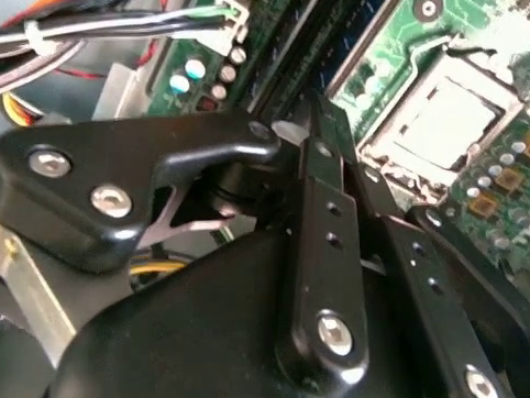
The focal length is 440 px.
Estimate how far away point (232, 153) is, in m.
0.11
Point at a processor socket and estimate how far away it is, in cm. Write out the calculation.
Location: (459, 108)
Endpoints: (397, 172), (489, 74)
Apparent span = sqrt((489 - 397)**2 + (172 - 74)**2) = 134 px
True span ~ 5.8 cm
Distance = focal length * true span / apparent span = 440 * 5.8 / 134 = 19.0 cm
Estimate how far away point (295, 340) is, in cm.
6.3
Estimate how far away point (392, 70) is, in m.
0.18
